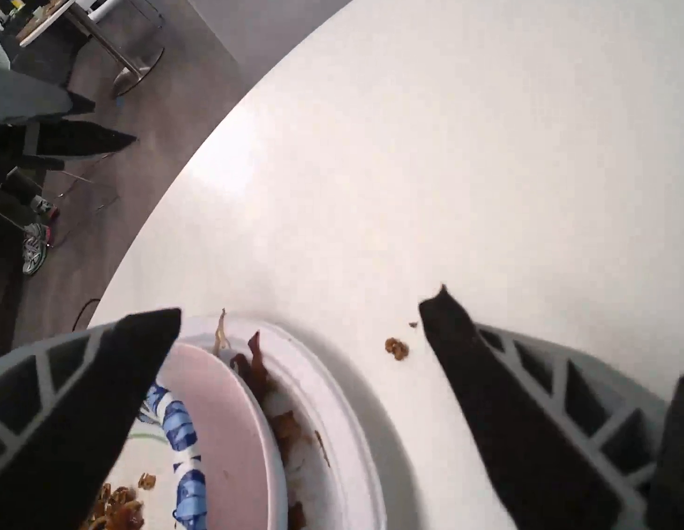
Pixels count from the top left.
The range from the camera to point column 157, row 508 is 24.4 centimeters.
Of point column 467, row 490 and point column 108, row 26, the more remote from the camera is point column 108, row 26.
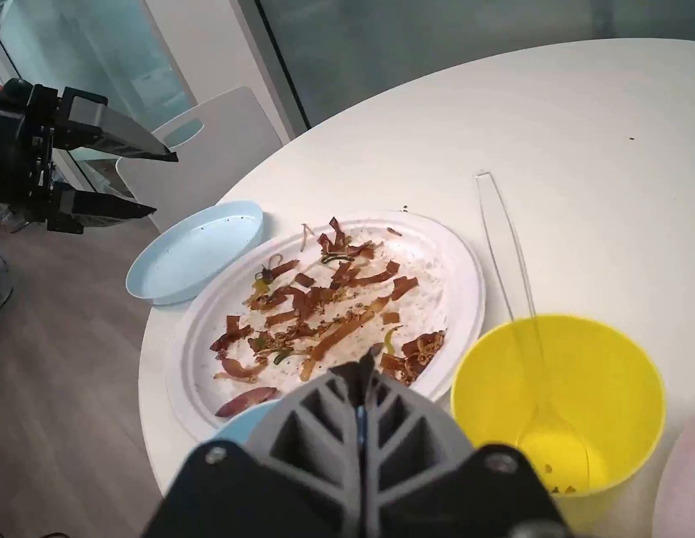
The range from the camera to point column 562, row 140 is 42.7 centimeters.
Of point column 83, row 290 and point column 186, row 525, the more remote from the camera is point column 83, row 290.
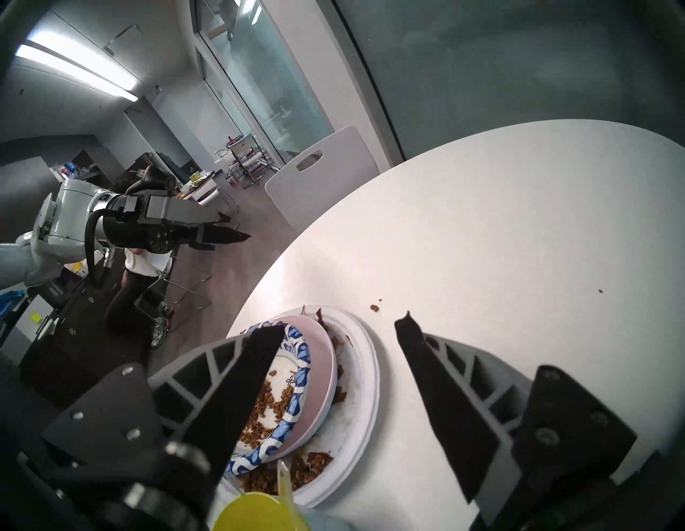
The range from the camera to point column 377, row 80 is 100.7 centimeters.
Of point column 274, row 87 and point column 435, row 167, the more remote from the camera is point column 274, row 87.
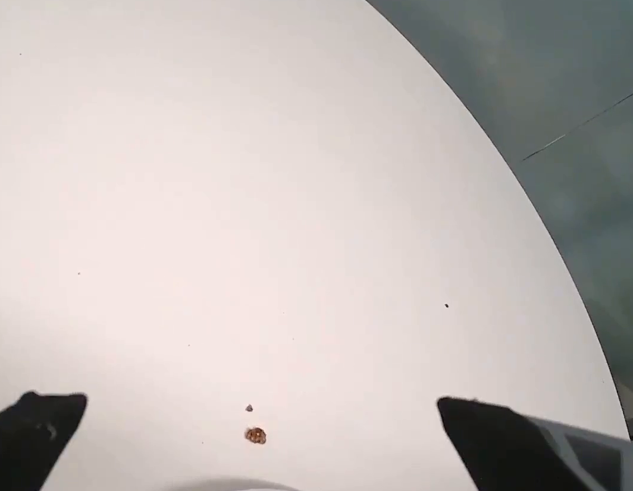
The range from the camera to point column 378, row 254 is 46.5 centimeters.
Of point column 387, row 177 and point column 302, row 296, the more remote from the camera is point column 387, row 177.
